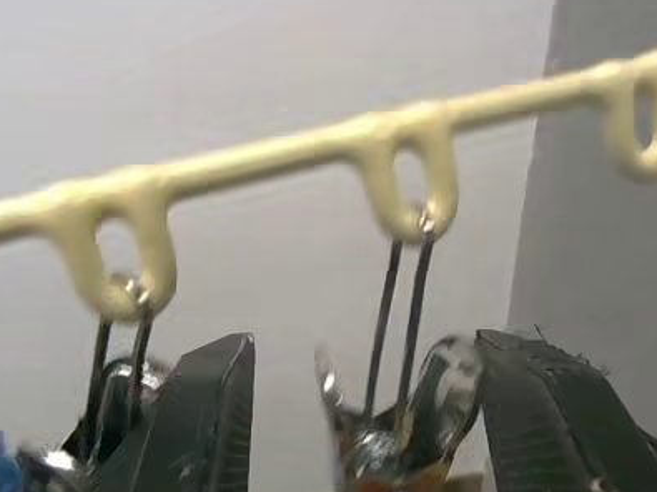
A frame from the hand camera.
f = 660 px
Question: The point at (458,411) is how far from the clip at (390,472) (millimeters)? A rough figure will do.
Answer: 23 mm

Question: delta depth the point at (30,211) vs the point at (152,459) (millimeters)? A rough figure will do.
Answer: 26 mm

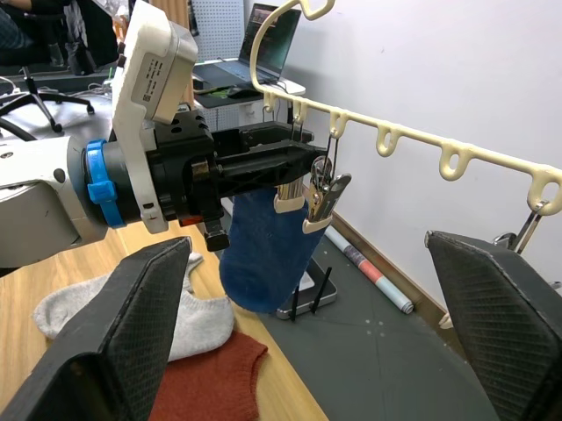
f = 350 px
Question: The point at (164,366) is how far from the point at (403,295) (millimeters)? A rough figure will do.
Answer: 1195 mm

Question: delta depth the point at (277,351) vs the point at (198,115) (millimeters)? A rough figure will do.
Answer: 147 mm

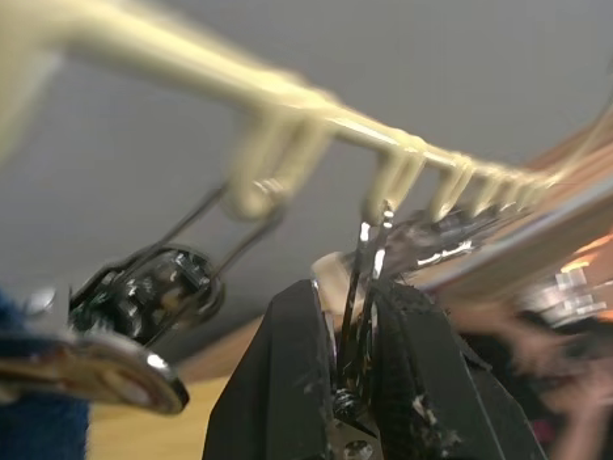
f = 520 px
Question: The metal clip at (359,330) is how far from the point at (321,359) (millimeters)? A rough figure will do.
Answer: 18 mm

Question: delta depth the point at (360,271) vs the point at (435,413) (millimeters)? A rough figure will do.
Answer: 30 mm

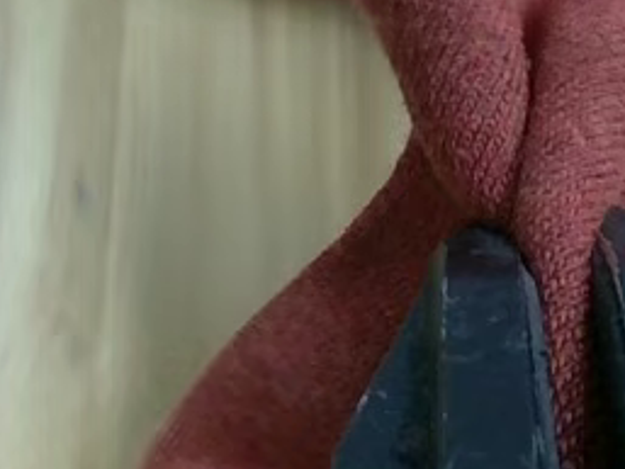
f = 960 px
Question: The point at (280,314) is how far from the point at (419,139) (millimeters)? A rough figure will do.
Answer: 33 mm

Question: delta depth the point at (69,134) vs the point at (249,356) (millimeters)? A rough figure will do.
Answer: 81 mm

